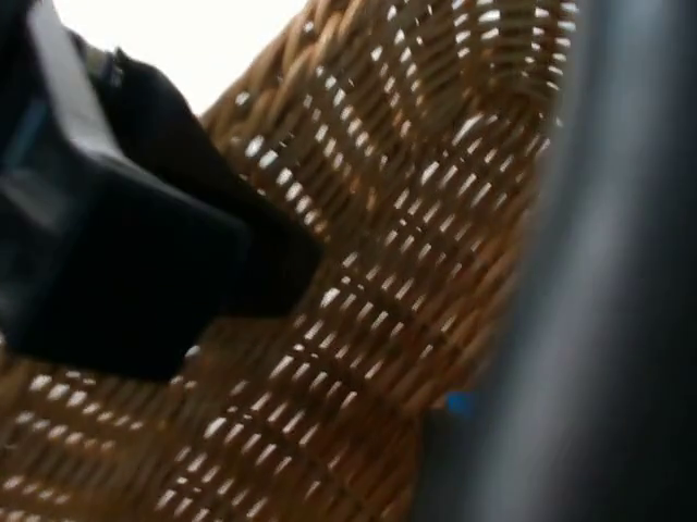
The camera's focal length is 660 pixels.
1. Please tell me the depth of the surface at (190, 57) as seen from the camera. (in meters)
roughly 0.349m
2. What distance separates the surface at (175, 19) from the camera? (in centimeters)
roughly 35.8cm
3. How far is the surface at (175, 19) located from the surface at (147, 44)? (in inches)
roughly 0.8in
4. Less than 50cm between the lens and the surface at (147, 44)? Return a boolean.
true
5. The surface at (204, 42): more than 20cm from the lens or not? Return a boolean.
true
